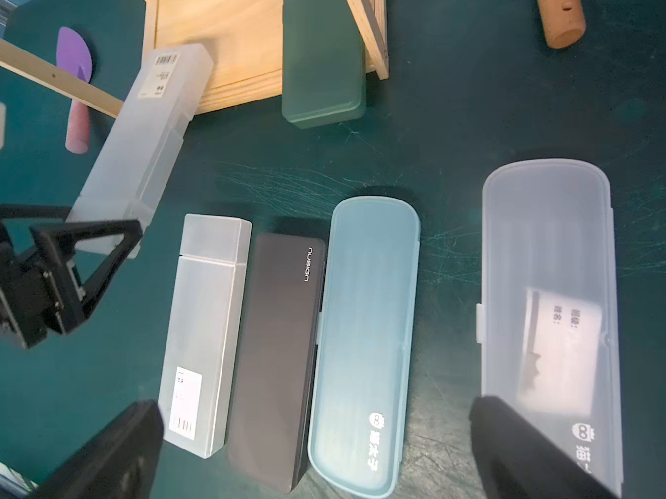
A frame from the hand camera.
the teal case at 366,319 forward offset from the jaw tips along the gripper's axis (meters):
0.152
the teal case at 366,319 lateral displacement from the fingertips (meters; use signs: + is right):
0.046
